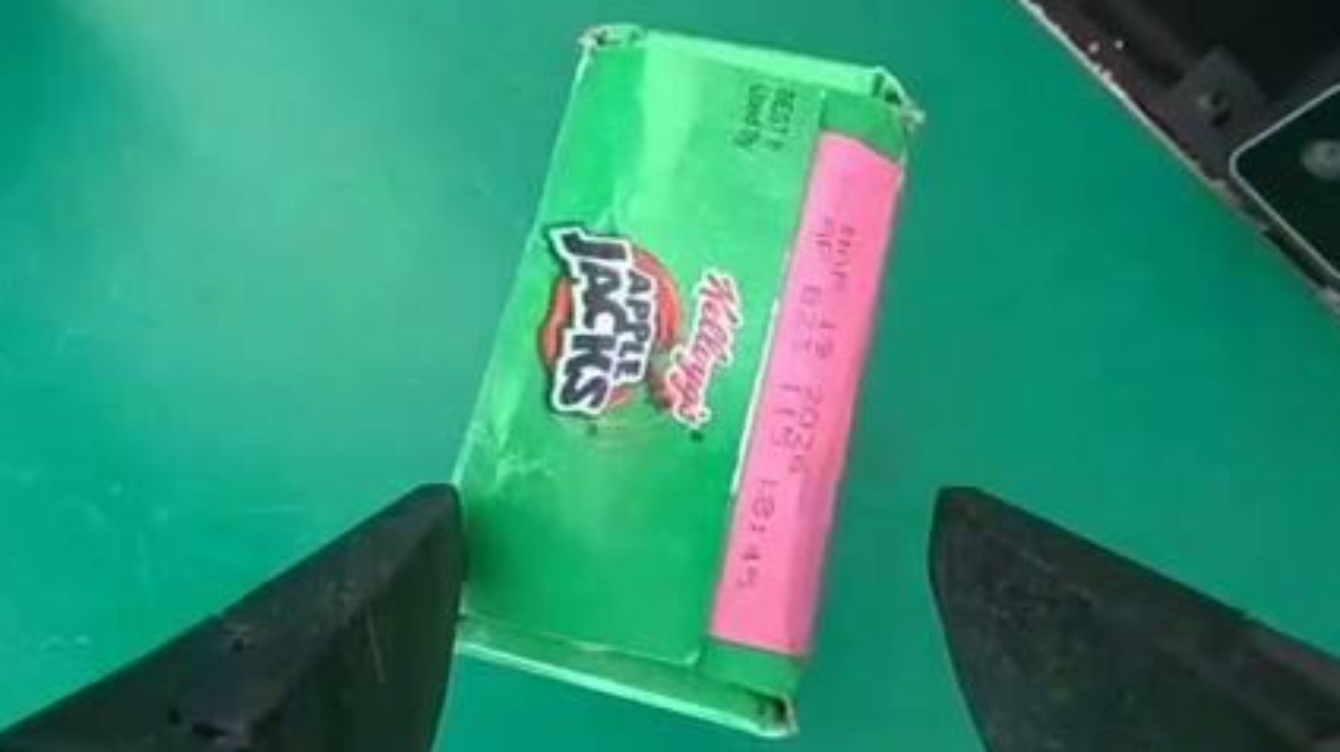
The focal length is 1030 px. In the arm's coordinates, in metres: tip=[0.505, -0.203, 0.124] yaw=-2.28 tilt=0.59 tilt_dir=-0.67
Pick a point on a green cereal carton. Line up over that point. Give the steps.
Green cereal carton: pixel (693, 383)
Spot straight below the gripper: (700, 529)
Offset right in the picture ≈ 0.000 m
Offset up in the picture ≈ 0.016 m
Picture right, in the arm's axes = (cos(yaw), sin(yaw)) = (cos(-2.28), sin(-2.28)) = (-0.651, -0.759)
Picture up, in the arm's axes = (-sin(yaw), cos(yaw)) = (0.759, -0.651)
Move = offset right × picture right + offset up × picture up = 0.000 × (-0.651, -0.759) + 0.016 × (0.759, -0.651) = (0.012, -0.010) m
New position = tip + move = (0.505, -0.203) + (0.012, -0.010) = (0.517, -0.213) m
Length of the move = √(0.012² + (-0.010)²) = 0.016 m
Lined up before the move (within 0.02 m)? 0.016 < 0.02, so yes
